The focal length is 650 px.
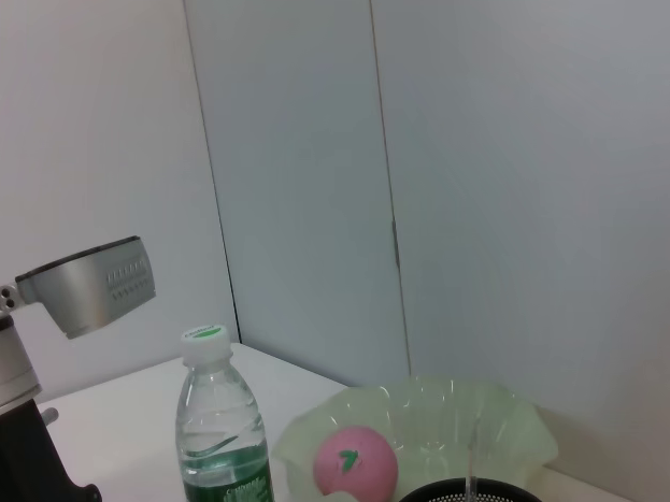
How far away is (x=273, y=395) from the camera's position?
765 mm

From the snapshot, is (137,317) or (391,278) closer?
(391,278)

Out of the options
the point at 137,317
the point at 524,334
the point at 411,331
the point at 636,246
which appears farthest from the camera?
the point at 137,317

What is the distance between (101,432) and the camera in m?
0.72

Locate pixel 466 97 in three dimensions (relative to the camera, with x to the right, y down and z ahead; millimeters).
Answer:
(105, -124, 524)

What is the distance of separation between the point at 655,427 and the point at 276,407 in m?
0.40

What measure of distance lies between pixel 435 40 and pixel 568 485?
376 millimetres

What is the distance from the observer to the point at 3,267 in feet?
2.61

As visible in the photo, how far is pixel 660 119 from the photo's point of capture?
0.41 metres

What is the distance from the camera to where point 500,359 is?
0.56 m

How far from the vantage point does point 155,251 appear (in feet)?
2.96

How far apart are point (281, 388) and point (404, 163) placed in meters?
0.33

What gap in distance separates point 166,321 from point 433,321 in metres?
0.45

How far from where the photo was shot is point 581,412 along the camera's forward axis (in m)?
0.50

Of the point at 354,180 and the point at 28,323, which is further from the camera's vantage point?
the point at 28,323

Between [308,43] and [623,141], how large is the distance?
36.4 centimetres

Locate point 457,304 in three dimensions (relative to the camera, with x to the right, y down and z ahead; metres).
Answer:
(0.111, 0.049, 0.586)

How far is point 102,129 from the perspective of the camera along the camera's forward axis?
2.773 feet

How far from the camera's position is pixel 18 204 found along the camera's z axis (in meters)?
0.80

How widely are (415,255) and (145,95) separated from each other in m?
0.47

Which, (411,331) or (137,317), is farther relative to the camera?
(137,317)

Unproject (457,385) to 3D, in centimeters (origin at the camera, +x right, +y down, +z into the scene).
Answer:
(11.2, 12.3, 59.6)

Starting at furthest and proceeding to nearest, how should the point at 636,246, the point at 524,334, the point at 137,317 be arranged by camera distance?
the point at 137,317 → the point at 524,334 → the point at 636,246
